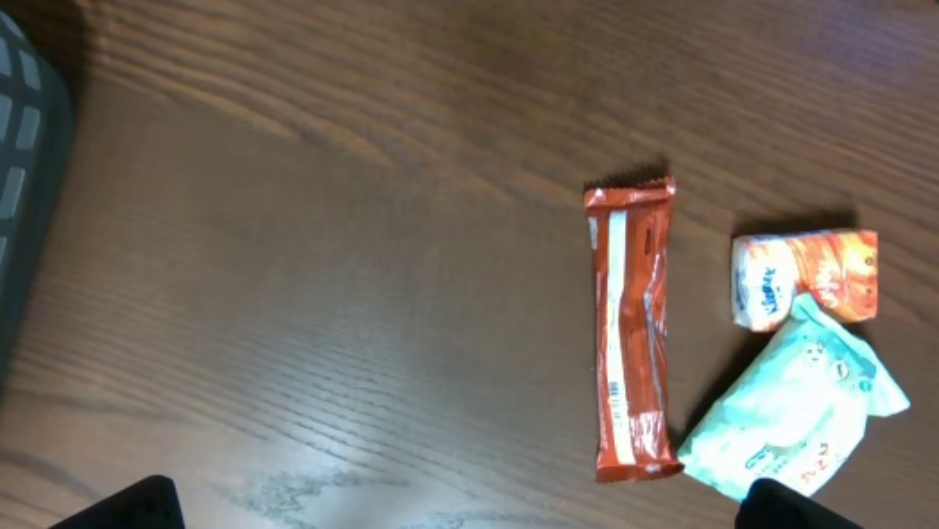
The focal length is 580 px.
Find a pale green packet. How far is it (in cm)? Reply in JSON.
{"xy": [778, 431], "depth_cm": 32.5}
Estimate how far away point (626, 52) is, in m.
0.346
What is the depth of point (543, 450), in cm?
36.5
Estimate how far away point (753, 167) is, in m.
0.353
